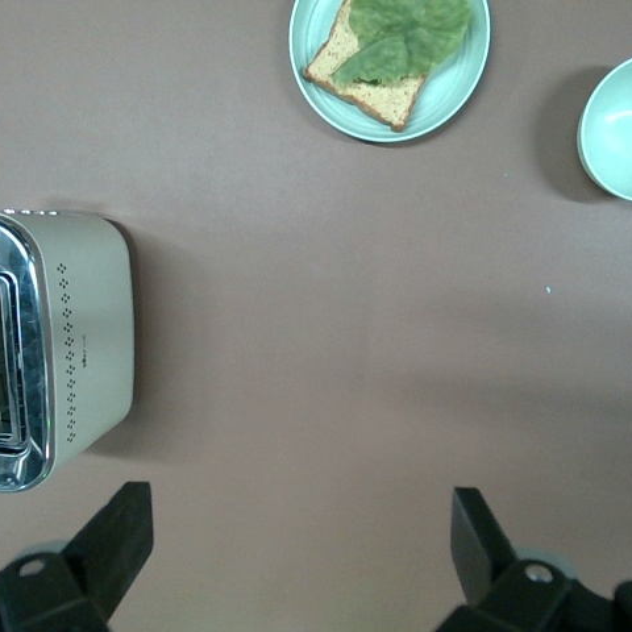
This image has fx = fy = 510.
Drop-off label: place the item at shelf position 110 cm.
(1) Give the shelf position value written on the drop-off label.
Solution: The shelf position is 110 cm.
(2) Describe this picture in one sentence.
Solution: A toaster, a plate holding bread topped with a green leaf, and part of a light teal bowl sit on a plain greyish-brown surface, with two black gripper fingers at the bottom.
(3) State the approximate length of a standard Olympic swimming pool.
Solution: About 50 metres
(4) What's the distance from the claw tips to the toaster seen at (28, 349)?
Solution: About 0.369 metres straight-line.
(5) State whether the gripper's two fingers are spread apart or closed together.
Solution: The gripper's fingers are spread apart.
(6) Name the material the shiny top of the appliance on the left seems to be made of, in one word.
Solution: Metal
